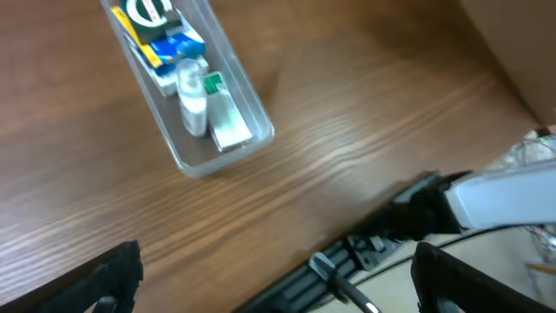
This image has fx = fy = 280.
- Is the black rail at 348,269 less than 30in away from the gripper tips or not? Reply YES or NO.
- YES
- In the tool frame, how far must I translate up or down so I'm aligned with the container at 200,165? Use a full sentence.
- In the end effector's frame, the vertical correction needed to align with the container at 200,165 is 5.1in down.
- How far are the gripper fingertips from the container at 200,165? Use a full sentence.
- Right now, the container at 200,165 is 14.1in from the gripper tips.
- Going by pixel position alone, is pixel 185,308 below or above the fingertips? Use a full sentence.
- In the 2D image, pixel 185,308 is below the fingertips.
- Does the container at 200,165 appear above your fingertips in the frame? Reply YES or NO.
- YES.
